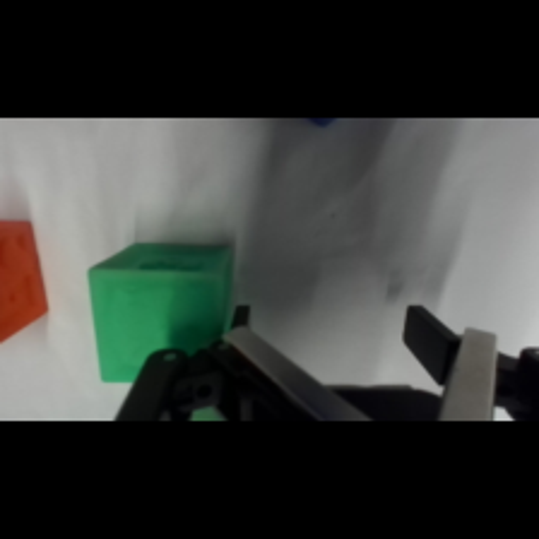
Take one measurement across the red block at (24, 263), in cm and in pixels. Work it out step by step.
Real size ≈ 5.6 cm
Edges: (24, 222), (24, 328)
Size in pixels = 328 − 222 = 106 px
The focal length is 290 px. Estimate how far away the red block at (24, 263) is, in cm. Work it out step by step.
Distance from the camera = focal length × real size / size in pixels = 290 × 5.6 / 106 = 15.3 cm
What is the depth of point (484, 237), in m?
0.179
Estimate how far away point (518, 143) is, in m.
0.165
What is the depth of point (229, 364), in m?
0.099
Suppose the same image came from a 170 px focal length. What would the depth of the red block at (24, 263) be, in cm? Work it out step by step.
Distance from the camera = focal length × real size / size in pixels = 170 × 5.6 / 106 = 9.0 cm
